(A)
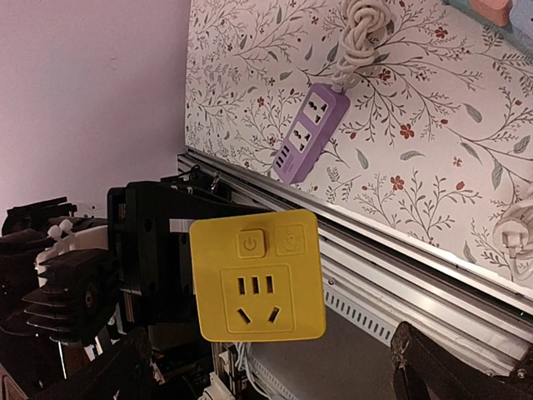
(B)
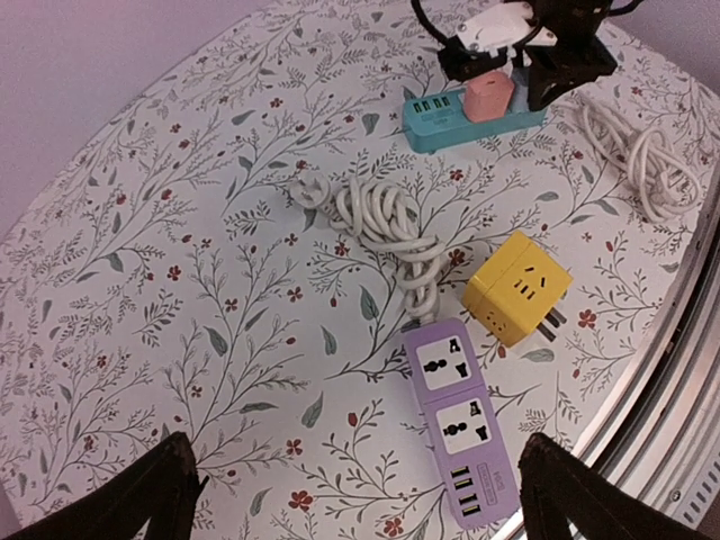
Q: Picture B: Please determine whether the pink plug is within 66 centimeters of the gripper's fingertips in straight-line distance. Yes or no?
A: Yes
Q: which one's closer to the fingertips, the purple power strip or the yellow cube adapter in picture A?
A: yellow cube adapter
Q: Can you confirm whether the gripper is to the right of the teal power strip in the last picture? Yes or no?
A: No
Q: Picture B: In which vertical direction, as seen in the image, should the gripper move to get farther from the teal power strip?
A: down
